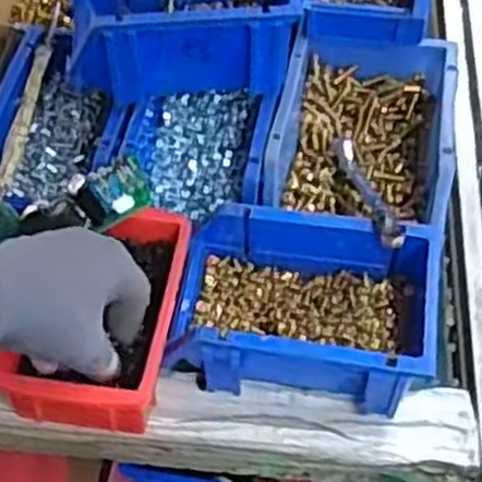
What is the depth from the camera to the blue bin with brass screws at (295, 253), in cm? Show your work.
Edges: (180, 295), (438, 321)
Actual span across the line of sight ~ 16.5 cm
Span in pixels = sqrt((438 - 180)**2 + (321 - 295)**2) = 259 px
Focal length ~ 830 px
Distance = focal length * actual span / span in pixels = 830 * 16.5 / 259 = 52.9 cm
